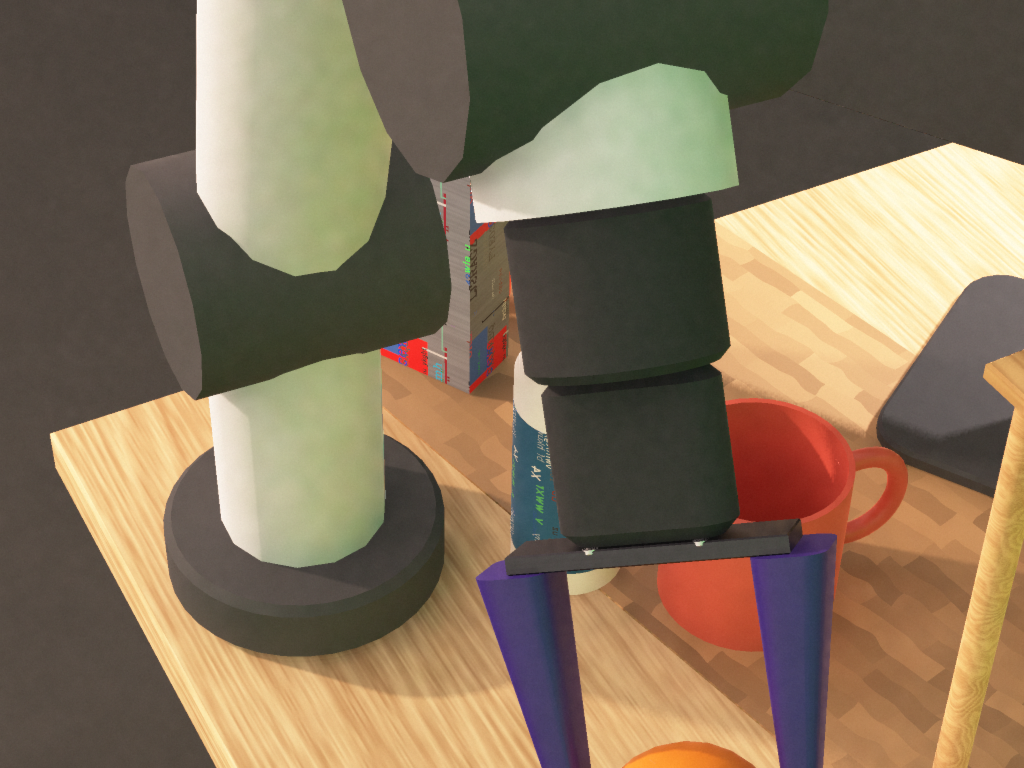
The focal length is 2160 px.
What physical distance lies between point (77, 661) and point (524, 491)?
40.93 inches

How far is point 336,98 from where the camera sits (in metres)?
0.808

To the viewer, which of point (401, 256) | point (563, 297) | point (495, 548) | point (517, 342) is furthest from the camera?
point (517, 342)

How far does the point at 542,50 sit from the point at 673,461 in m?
0.131

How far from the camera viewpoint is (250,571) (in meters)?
1.014

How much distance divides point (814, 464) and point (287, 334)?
0.283 metres

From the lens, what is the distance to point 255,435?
96.5cm

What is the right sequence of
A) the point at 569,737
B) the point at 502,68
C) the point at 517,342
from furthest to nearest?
the point at 517,342, the point at 569,737, the point at 502,68

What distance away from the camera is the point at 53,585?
2.028 metres

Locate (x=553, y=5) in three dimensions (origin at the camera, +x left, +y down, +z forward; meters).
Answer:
(-0.011, -0.102, 0.581)

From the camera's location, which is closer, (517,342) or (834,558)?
(834,558)

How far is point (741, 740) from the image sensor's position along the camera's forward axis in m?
0.988

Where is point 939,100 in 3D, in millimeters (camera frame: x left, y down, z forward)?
(-213, -141, 1079)

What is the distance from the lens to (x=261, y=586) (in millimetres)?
1007

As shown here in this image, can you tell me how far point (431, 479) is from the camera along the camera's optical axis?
106.4 centimetres

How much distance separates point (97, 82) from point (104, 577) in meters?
0.839

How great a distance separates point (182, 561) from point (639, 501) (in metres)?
0.427

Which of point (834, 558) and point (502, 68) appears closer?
point (502, 68)

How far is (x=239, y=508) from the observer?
100.6 centimetres

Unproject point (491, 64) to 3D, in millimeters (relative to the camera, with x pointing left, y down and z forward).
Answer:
(5, -86, 581)

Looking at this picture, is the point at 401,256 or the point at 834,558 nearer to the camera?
the point at 834,558

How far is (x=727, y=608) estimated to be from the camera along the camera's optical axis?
3.312 feet

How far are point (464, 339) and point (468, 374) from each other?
0.023m
